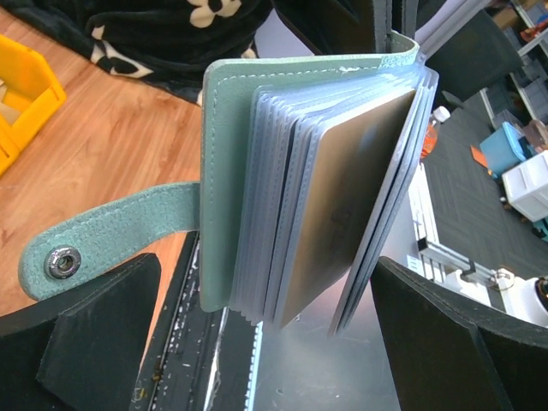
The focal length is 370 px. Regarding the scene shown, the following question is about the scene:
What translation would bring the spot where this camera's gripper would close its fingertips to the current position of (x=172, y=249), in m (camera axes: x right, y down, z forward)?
(-0.142, 0.044, 0.382)

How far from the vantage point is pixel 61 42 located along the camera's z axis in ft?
1.978

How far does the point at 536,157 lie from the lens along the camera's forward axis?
11.739 feet

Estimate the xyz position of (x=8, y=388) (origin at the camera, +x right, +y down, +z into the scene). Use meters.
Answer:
(-0.044, 0.031, 0.059)

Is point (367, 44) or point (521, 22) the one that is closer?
point (367, 44)

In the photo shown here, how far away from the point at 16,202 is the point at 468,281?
0.936 metres

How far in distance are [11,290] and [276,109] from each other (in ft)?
1.446

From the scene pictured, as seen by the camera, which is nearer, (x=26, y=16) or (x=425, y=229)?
(x=26, y=16)

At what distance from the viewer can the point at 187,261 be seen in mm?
536

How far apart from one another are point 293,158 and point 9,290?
44.0 centimetres

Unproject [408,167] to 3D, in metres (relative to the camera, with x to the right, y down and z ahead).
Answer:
(0.039, -0.011, 0.108)

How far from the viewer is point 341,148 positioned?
9.8cm

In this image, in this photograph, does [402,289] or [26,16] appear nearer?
[402,289]

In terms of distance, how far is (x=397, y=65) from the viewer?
12.8 centimetres

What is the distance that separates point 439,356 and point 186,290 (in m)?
0.466

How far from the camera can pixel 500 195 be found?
3721mm

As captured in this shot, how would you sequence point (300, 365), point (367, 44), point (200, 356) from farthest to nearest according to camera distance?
point (300, 365), point (200, 356), point (367, 44)

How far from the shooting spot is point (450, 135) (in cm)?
380.2

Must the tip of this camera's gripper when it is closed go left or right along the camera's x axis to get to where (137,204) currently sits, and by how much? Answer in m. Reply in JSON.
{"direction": "left", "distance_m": 0.034}

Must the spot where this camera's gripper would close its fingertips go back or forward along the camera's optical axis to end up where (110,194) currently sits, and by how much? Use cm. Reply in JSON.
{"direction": "forward", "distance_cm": 37.1}

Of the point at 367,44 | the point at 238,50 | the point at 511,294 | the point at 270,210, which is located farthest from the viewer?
the point at 511,294

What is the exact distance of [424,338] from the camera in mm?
91

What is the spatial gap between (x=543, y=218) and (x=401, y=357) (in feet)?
14.676

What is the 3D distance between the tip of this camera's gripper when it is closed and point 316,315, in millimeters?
497

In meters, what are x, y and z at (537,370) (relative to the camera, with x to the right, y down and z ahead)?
(0.038, 0.024, 0.054)

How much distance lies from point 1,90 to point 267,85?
56.7cm

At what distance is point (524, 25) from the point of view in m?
4.964
